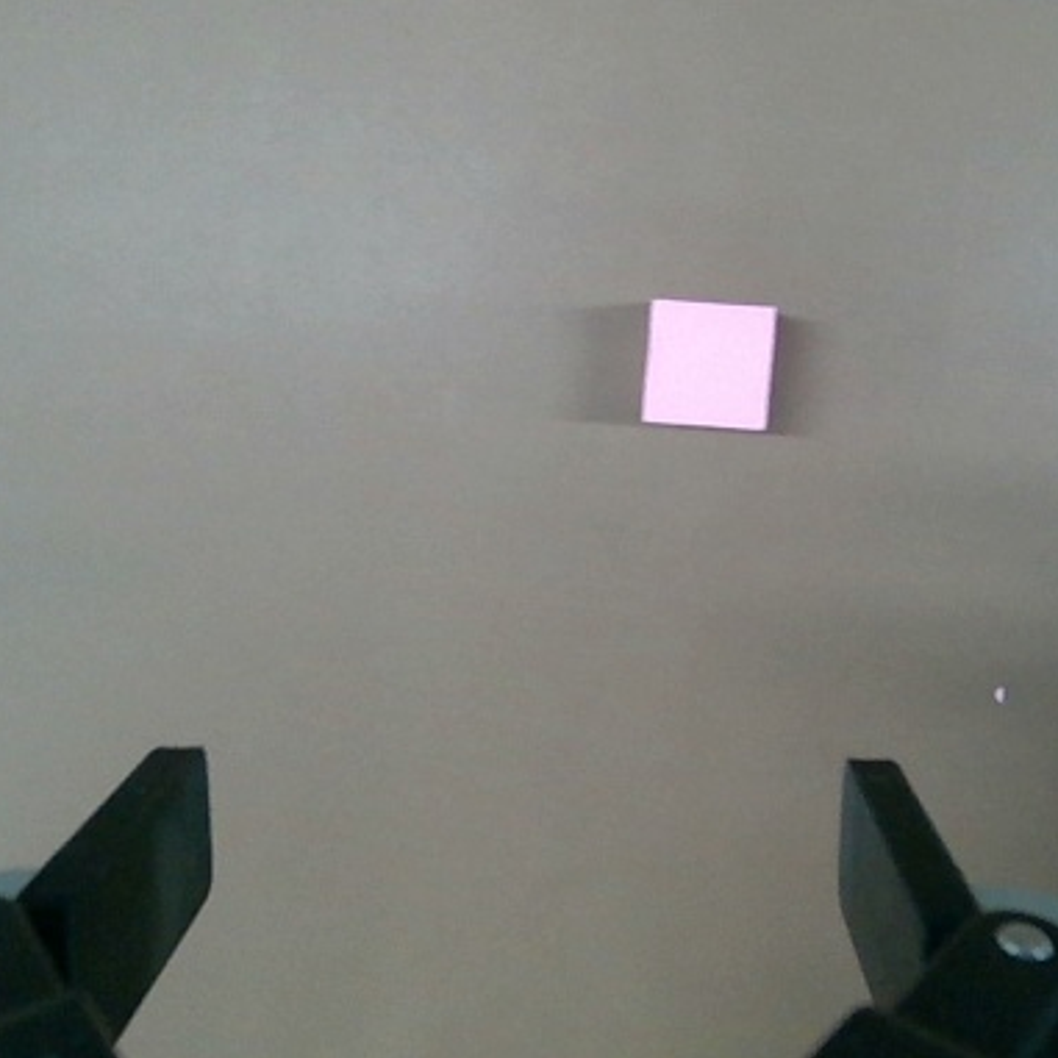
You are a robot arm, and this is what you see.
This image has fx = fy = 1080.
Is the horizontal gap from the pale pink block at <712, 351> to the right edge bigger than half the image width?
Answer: no
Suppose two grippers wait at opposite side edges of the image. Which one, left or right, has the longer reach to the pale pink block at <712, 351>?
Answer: left
